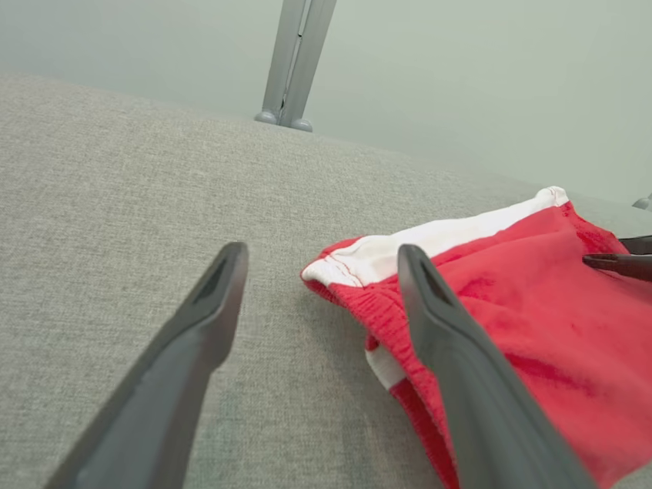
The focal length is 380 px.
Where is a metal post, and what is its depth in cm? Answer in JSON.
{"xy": [300, 48], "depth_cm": 60.3}
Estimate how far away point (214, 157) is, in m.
0.263
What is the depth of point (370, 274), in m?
0.166
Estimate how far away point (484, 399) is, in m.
0.064
